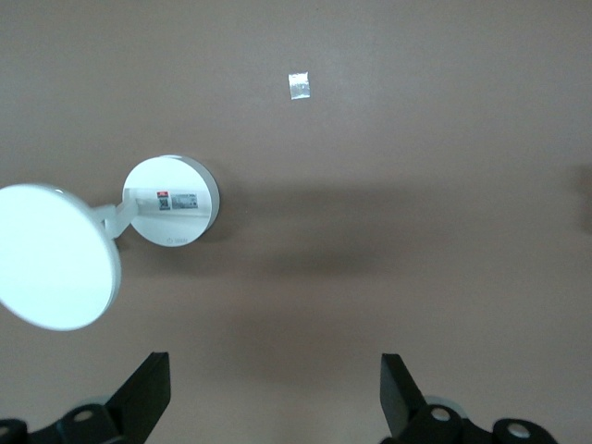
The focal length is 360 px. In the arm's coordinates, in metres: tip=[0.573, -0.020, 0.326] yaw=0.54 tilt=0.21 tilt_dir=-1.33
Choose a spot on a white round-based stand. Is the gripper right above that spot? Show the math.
White round-based stand: pixel (172, 203)
Going straight down, the gripper lands at: (306, 200)
Error right in the image ≈ -0.175 m
Error up in the image ≈ 0.002 m
Image right, in the arm's axes = (cos(yaw), sin(yaw)) = (cos(0.54), sin(0.54)) = (0.858, 0.514)
Image up, in the arm's axes = (-sin(yaw), cos(yaw)) = (-0.514, 0.858)
Move = error right * image right + error up * image up = -0.175 * (0.858, 0.514) + 0.002 * (-0.514, 0.858) = (-0.151, -0.088) m
Target = tip + move = (0.573, -0.020) + (-0.151, -0.088) = (0.422, -0.108) m
Length of the move = sqrt((-0.151)^2 + (-0.088)^2) = 0.175 m
Lined up (within 0.02 m)? 0.175 >= 0.02, so no
